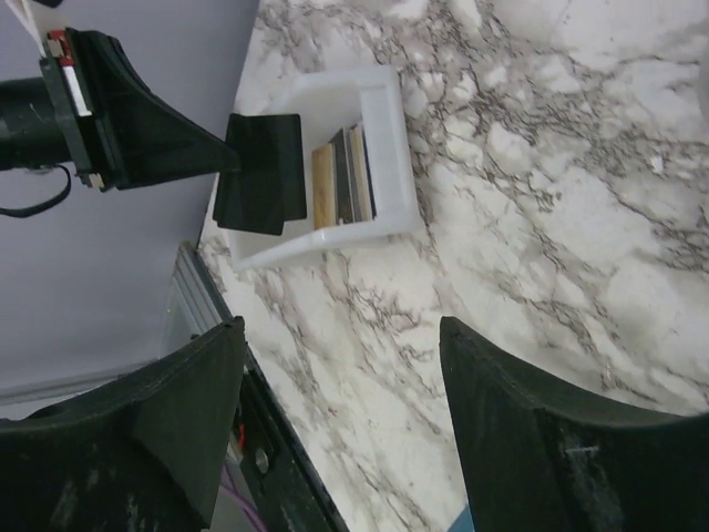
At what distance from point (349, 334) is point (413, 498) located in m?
0.15

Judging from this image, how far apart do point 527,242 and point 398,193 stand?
90 millimetres

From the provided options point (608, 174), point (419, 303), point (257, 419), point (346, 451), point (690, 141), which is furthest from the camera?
point (257, 419)

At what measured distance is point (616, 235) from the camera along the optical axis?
0.750ft

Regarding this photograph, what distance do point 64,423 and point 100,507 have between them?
0.053 feet

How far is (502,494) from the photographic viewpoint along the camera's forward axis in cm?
8.4

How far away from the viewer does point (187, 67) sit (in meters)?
0.55

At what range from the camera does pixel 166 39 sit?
521 millimetres

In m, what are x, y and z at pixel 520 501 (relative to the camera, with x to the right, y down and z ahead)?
(0.028, 0.041, 0.075)

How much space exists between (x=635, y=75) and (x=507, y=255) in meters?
0.12

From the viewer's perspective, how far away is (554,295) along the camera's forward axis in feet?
0.84

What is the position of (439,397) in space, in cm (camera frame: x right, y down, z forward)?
(6.1, 9.6, 32.5)

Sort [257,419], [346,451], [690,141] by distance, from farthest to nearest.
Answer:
[257,419]
[346,451]
[690,141]

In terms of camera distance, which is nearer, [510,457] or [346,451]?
[510,457]

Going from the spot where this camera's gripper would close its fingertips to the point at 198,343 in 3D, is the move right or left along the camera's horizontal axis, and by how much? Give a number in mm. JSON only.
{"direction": "left", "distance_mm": 37}

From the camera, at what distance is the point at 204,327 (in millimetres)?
660

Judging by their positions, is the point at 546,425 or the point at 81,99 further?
the point at 81,99

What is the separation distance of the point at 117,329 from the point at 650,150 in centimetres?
81.7

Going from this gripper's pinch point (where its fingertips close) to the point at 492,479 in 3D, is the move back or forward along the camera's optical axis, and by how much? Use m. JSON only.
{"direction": "back", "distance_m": 0.058}

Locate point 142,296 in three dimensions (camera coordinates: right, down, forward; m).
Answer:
(-0.376, 0.048, 0.753)

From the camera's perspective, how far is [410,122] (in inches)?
13.14

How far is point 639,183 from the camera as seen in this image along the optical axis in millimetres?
219

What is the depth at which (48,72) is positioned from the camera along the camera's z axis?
0.26 m

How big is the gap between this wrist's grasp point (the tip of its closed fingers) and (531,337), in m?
0.17

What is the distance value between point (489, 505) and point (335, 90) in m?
0.29

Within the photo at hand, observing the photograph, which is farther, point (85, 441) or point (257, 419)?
point (257, 419)

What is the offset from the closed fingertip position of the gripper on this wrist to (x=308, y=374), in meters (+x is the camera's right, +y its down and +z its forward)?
(-0.046, 0.091, 0.308)
